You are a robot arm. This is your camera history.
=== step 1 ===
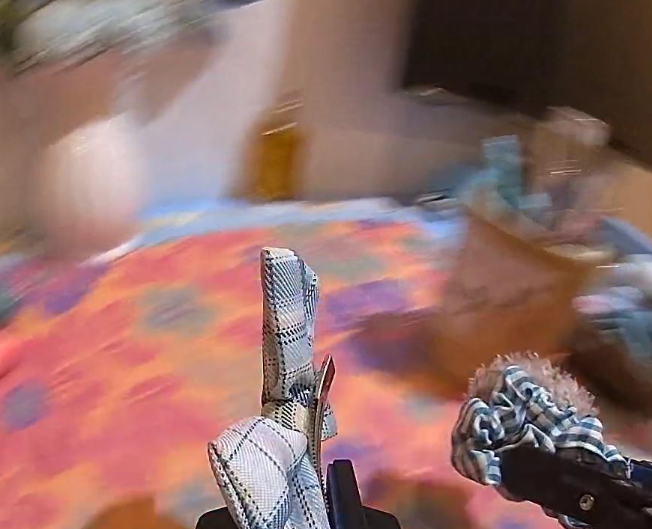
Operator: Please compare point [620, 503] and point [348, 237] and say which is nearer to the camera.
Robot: Point [620, 503].
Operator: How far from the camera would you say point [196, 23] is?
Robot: 15.9 inches.
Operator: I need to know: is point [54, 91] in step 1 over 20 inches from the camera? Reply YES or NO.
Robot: NO.
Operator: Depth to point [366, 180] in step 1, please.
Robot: 24.4 inches.
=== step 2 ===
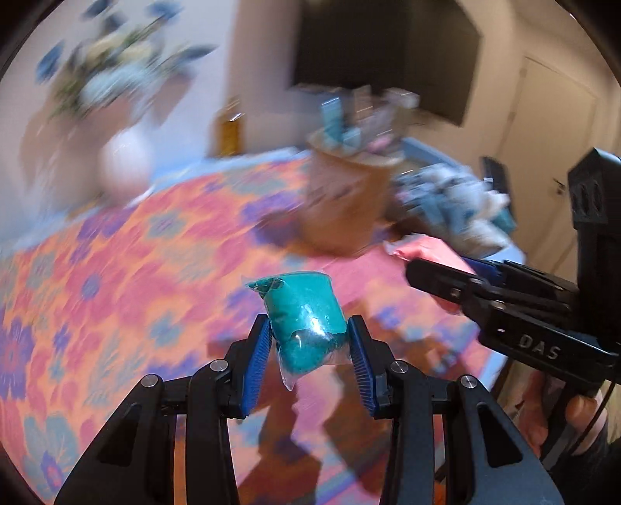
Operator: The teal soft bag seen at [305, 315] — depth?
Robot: 4.2 inches.
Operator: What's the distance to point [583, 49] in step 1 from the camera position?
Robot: 22.4 inches.
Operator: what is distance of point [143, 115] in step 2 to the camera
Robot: 11.6 inches.
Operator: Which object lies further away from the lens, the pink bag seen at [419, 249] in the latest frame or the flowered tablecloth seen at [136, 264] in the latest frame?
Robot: The flowered tablecloth.
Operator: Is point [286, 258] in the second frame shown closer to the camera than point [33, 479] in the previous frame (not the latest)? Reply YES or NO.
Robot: NO.
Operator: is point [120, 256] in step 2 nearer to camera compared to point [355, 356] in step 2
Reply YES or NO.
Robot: NO.
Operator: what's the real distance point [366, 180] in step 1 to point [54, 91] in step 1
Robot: 16.5 inches.
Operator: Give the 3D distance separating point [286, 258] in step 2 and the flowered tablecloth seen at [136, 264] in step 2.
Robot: 6.8 inches.
